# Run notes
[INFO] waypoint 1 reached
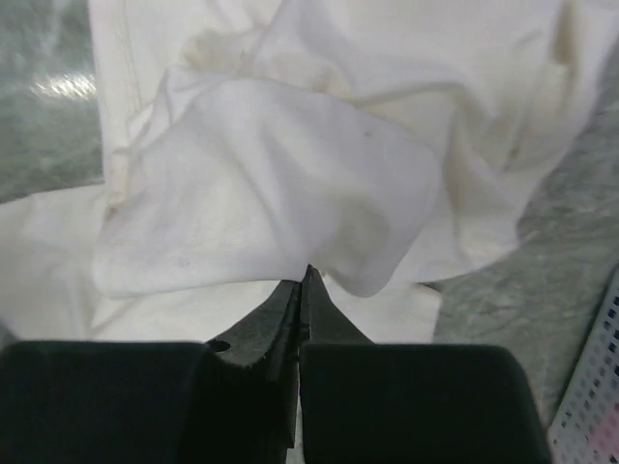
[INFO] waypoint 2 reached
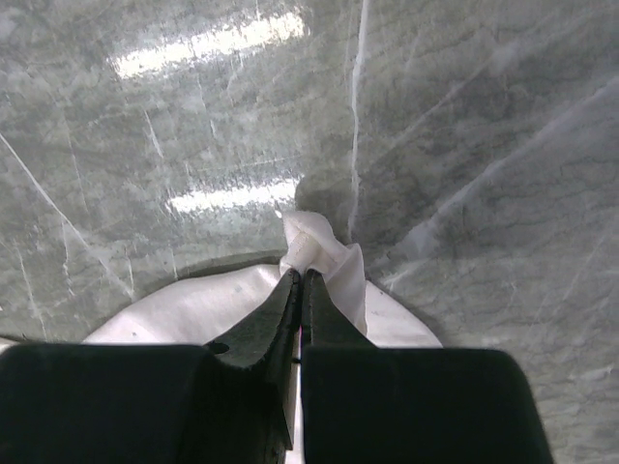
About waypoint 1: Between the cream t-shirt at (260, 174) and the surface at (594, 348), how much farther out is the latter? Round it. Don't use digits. thirteen centimetres
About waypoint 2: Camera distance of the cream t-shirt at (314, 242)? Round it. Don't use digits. fifteen centimetres
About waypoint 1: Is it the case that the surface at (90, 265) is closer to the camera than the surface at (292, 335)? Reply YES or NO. NO
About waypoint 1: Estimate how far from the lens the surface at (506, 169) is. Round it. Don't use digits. twenty-five centimetres
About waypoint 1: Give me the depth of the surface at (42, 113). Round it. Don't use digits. twenty-three centimetres
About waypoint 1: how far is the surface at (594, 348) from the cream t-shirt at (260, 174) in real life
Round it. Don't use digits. thirty centimetres
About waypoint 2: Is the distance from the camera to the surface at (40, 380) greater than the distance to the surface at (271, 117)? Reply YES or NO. NO
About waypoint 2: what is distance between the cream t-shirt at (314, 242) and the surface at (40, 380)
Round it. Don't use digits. twelve centimetres
